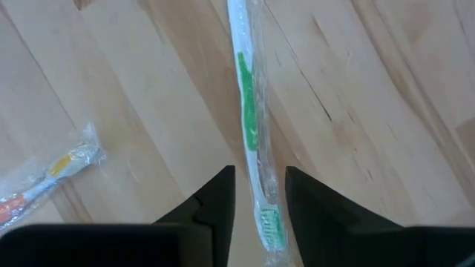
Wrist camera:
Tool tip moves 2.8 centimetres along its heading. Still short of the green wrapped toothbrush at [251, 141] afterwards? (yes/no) Yes.
